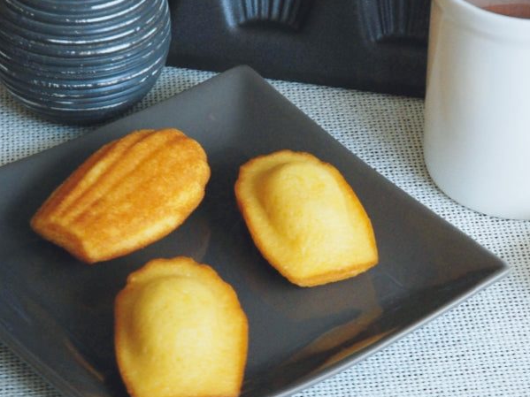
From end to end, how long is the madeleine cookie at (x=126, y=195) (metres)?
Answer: 0.071
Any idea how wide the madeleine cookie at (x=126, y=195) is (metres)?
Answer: 0.042
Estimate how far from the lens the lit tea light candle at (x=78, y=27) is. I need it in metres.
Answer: 0.605
